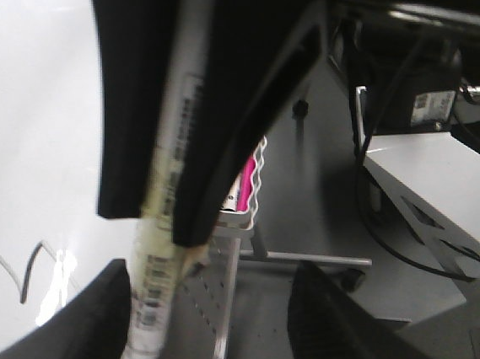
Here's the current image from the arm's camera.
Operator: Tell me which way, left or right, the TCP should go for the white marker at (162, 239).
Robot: left
